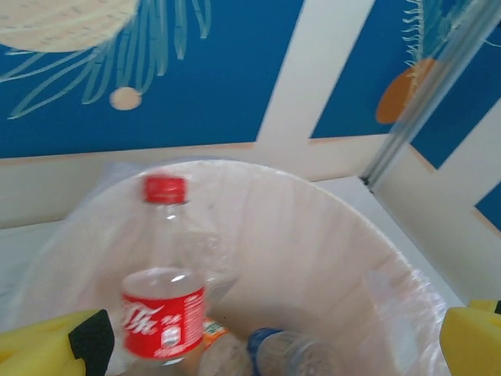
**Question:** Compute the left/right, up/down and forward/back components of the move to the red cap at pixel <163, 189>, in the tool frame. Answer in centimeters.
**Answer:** left by 7.9 / down by 2.3 / forward by 14.9

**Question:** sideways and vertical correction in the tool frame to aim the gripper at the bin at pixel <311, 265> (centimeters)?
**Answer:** right by 4.0 / down by 13.6

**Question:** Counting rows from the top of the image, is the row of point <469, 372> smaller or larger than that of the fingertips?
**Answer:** larger

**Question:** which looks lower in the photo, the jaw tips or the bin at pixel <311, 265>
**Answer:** the jaw tips

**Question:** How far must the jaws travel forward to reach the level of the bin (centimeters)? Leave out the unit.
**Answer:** 21.1

